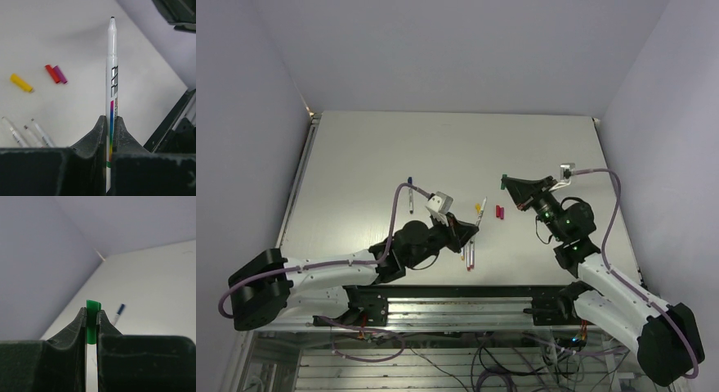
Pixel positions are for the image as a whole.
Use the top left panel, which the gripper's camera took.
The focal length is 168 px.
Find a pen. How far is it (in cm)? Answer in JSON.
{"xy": [111, 74], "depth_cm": 13.3}
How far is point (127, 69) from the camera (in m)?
0.488
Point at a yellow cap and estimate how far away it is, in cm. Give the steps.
Position in the image: (21, 82)
Endpoints: (11, 75), (31, 91)
Size in the image = √((31 - 11)² + (91 - 75)²) = 26 px
Actual size ≈ 4.4 cm
Depth = focal length · actual size / size in the image = 168 · 4.4 / 26 = 28.4 cm
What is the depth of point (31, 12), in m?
0.392
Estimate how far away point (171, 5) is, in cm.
16.2
